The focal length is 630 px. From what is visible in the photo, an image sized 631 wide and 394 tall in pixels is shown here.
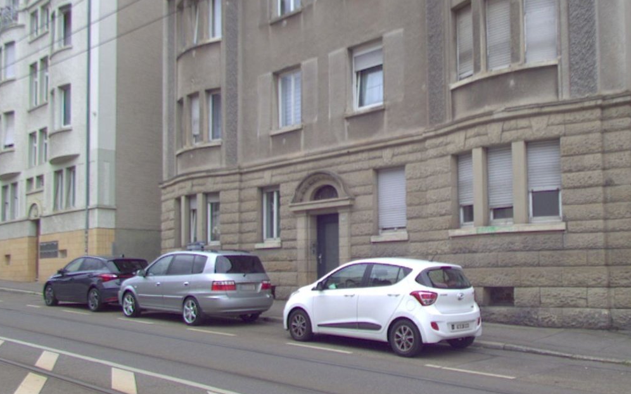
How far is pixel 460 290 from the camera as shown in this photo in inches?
377

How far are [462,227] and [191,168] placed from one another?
10.2 meters

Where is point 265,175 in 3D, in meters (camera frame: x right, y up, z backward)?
(-1.45, 0.61, -18.82)

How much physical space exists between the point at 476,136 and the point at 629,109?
9.89ft

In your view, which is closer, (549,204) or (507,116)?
(507,116)

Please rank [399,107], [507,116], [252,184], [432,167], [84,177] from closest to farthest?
[507,116] → [432,167] → [399,107] → [252,184] → [84,177]

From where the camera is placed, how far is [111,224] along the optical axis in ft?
84.3

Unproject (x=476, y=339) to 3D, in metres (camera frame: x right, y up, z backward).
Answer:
(2.66, -2.29, -10.17)

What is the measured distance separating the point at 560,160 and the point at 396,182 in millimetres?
4385

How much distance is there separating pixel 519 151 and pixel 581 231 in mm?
1965

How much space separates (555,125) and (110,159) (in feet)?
62.0

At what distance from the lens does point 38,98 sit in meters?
30.2

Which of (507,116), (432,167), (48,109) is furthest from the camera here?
(48,109)

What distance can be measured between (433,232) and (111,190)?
15.9m

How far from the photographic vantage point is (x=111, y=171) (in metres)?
25.9

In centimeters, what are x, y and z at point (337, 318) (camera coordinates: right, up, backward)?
(39, -198, -1045)

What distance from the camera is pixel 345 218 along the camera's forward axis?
16261 millimetres

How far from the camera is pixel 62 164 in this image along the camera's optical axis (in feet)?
90.7

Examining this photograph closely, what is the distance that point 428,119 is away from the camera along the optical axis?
47.8 ft

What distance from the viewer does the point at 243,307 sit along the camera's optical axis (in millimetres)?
13246

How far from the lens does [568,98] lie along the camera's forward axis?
12.0 m

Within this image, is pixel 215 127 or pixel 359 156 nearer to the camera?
pixel 359 156

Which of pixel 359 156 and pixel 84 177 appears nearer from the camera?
pixel 359 156
